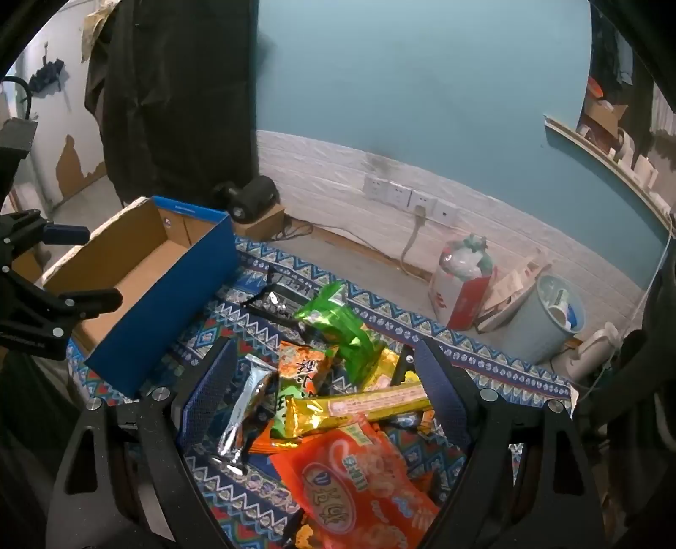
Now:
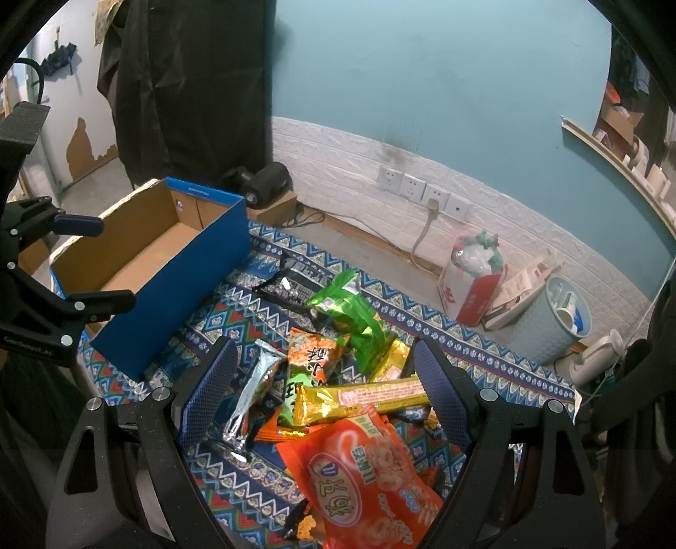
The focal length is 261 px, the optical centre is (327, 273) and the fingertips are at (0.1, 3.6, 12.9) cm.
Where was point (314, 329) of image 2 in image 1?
[303, 341]
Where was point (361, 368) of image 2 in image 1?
[352, 378]
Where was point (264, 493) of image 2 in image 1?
[262, 504]
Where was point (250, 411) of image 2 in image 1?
[243, 424]
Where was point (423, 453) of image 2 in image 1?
[419, 459]
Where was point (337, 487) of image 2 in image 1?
[330, 496]
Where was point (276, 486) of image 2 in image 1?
[273, 497]
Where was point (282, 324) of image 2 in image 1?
[272, 338]
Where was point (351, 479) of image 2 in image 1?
[344, 487]
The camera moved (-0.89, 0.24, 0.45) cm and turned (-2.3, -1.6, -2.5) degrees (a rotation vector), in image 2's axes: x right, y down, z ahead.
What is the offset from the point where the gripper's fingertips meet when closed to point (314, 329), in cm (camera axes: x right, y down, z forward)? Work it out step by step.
Match in image 1: (303, 341)
Lens distortion: small
With the camera's turn undone = (303, 341) rotated by (2.3, 1.6, 2.5) degrees = (308, 329)
Parallax in x = 308 - 314 = -6 px, too small to triangulate
Depth by eye ≈ 36.4 cm
Right of the camera = (x - centre x) * depth / focal length = (314 - 327) * 36.4 / 261 = -1.8 cm
Down from the camera = (y - centre y) * depth / focal length = (329 - 273) * 36.4 / 261 = 7.8 cm
Offset = (right, down, depth) - fingertips = (-1.8, 7.8, 36.4) - (0.1, 3.6, 12.9) = (-1.9, 4.2, 23.5) cm
If I closed now, would that point be between the fingertips? no
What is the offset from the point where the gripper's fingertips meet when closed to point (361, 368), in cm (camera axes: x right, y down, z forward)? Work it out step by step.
Match in image 1: (352, 378)
Lens distortion: small
With the camera's turn undone = (352, 378) rotated by (2.3, 1.6, 2.5) degrees = (355, 367)
Parallax in x = 355 - 361 = -6 px, too small to triangulate
Depth by eye ≈ 32.4 cm
Right of the camera ≈ 4.5 cm
Down from the camera ≈ 12.5 cm
Offset = (right, down, depth) - fingertips = (4.5, 12.5, 32.4) - (0.1, 3.6, 12.9) = (4.4, 8.9, 19.5) cm
If I closed now, would that point be between the fingertips? no
